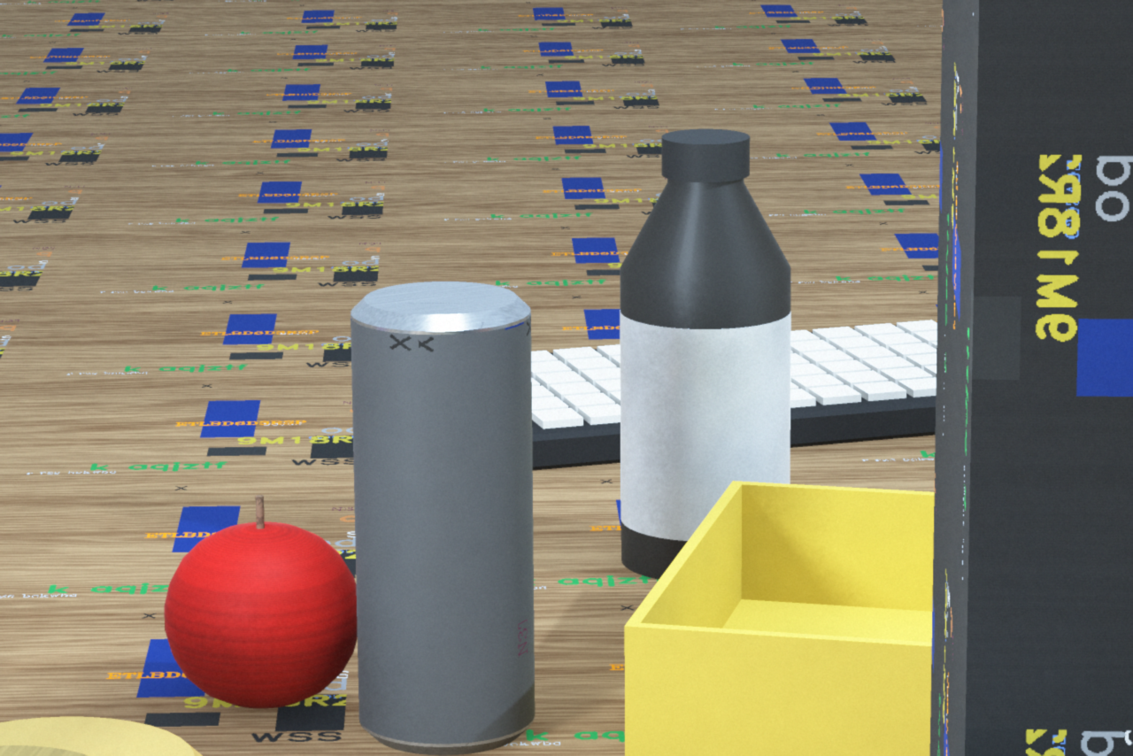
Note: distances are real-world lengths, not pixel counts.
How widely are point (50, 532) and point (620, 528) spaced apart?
20.5 cm

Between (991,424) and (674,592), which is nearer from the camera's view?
(991,424)

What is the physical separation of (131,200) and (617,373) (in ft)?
1.698

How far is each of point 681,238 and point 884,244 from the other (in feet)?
1.895

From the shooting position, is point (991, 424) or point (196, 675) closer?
point (991, 424)

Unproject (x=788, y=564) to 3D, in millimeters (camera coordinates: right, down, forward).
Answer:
(74, 62, 1245)

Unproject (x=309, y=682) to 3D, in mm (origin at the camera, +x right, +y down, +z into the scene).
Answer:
(-78, 92, 1139)

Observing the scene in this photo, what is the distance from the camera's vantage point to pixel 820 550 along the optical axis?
124.2 cm

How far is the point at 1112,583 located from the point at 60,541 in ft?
2.198

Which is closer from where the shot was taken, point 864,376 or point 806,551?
point 806,551

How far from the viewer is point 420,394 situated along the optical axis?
3.552 ft

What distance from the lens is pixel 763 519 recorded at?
1.244 meters

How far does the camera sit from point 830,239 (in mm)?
1840

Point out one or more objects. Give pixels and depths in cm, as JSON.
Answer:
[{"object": "can", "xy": [443, 516], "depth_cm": 109.1}]

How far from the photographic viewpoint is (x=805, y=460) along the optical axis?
1436 millimetres

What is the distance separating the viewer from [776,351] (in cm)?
127.3

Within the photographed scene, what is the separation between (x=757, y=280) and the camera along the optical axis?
126.1 centimetres

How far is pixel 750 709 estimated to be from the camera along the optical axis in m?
1.090
